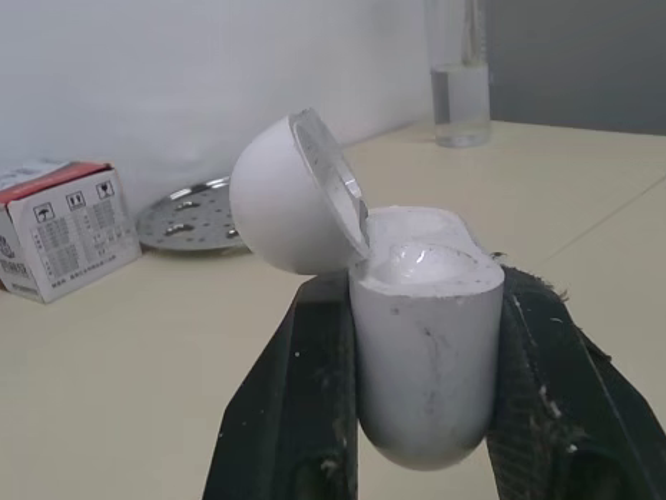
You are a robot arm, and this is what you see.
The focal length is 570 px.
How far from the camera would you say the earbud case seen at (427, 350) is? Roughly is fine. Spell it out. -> three inches
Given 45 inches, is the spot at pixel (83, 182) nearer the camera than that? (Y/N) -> Y
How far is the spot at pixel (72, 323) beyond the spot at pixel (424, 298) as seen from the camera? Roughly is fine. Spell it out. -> sixteen inches
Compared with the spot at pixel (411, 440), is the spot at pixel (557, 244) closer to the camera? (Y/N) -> N
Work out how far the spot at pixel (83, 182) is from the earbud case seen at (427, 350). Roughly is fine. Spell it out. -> twenty inches
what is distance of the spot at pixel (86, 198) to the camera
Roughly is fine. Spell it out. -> twenty-one inches
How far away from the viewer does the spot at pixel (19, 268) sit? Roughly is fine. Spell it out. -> twenty inches
